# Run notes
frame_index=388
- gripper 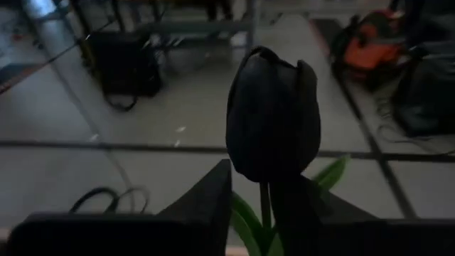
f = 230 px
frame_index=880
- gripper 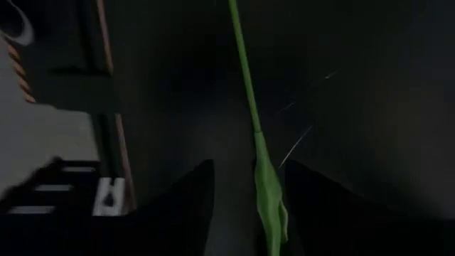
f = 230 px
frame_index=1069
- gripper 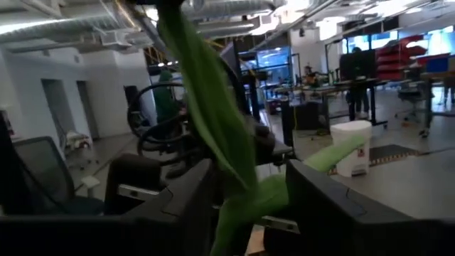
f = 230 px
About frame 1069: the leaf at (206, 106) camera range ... 12cm
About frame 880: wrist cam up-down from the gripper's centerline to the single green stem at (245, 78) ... 3cm up
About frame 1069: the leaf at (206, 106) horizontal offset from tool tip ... 2cm left
